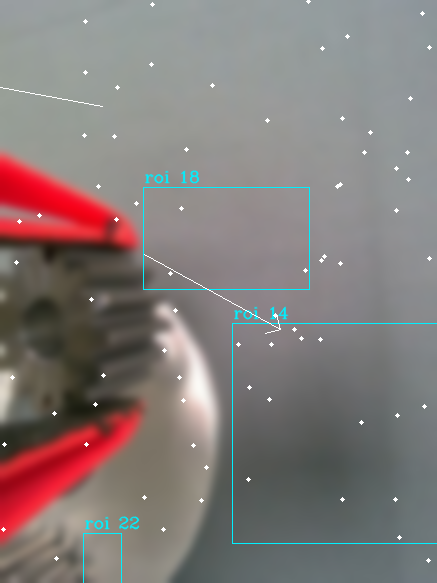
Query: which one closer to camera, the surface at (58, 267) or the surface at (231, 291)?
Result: the surface at (58, 267)
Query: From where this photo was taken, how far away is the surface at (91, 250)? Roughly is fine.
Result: 8 centimetres
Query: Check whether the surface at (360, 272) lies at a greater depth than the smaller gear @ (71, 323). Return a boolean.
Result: true
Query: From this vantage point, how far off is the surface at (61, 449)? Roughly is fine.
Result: 7 centimetres
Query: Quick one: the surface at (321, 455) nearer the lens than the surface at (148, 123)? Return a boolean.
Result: true
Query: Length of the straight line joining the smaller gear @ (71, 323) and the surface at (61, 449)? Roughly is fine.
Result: 3 centimetres
